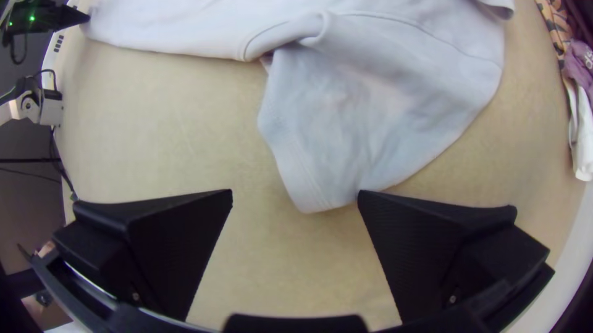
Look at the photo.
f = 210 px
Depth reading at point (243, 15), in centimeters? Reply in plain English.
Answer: 14.3 centimeters.
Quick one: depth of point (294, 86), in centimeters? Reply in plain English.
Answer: Around 11.0 centimeters.
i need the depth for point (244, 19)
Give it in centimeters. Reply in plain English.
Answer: Looks like 14.3 centimeters.
